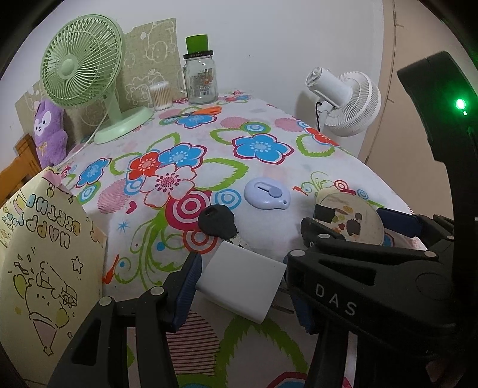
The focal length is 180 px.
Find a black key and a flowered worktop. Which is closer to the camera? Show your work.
Black key: at (218, 221), depth ≈ 15.8 cm
Flowered worktop: at (254, 166), depth ≈ 21.1 cm
Depths: 15.8 < 21.1
Closer to the camera: black key
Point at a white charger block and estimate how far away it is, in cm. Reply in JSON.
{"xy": [242, 282], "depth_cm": 10.0}
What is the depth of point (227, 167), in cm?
21.2
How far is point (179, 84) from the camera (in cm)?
44.3
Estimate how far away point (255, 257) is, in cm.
11.0
